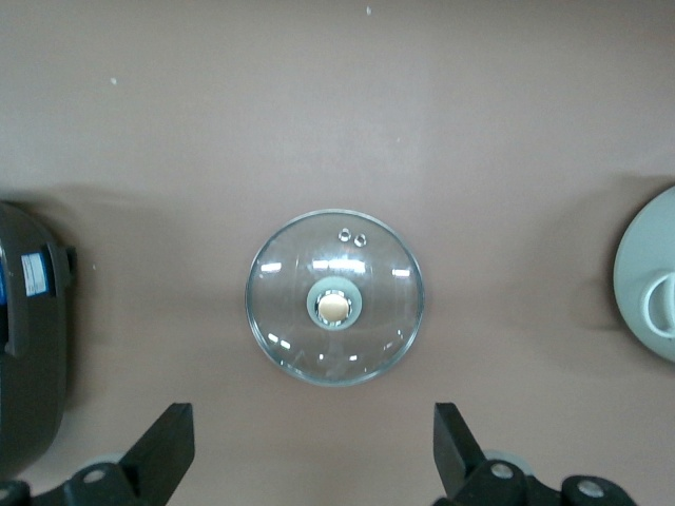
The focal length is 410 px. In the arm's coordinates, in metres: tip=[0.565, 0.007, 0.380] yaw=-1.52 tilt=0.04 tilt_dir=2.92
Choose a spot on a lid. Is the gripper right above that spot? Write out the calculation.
Lid: pixel (335, 290)
Going straight down, the gripper lands at: (336, 266)
Gap right in the picture ≈ 0.000 m
Gap up in the picture ≈ -0.024 m
Picture right, in the arm's axes = (cos(yaw), sin(yaw)) = (cos(-1.52), sin(-1.52)) = (0.051, -0.999)
Picture up, in the arm's axes = (-sin(yaw), cos(yaw)) = (0.999, 0.051)
Move = gap right × picture right + gap up × picture up = 0.000 × (0.051, -0.999) + (-0.024) × (0.999, 0.051) = (-0.024, -0.001) m
Target = tip + move = (0.565, 0.007) + (-0.024, -0.001) = (0.541, 0.006) m
Distance to move = √((-0.024)² + (-0.001)²) = 0.024 m
Lined up (within 0.02 m)? 0.024 ≥ 0.02, so no
